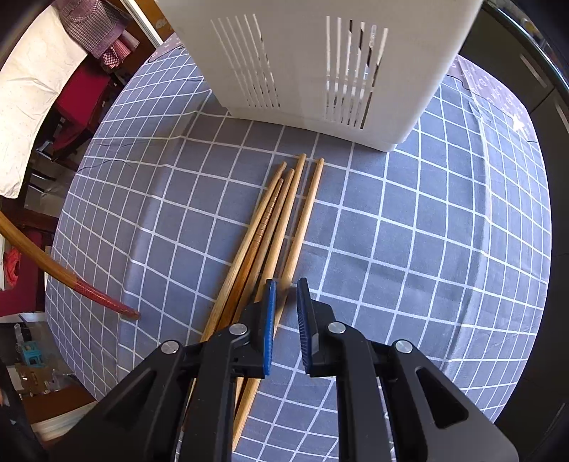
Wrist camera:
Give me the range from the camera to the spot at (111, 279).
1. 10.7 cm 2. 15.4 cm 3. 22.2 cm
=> 2
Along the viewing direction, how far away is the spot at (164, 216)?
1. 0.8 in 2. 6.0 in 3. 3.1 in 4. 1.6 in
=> 2
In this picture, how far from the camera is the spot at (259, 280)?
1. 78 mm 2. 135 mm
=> 2
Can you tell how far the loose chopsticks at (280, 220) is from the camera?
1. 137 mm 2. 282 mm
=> 1
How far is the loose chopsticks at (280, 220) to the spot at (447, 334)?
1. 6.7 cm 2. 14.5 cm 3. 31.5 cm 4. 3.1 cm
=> 2
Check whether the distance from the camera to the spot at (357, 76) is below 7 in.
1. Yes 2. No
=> 1
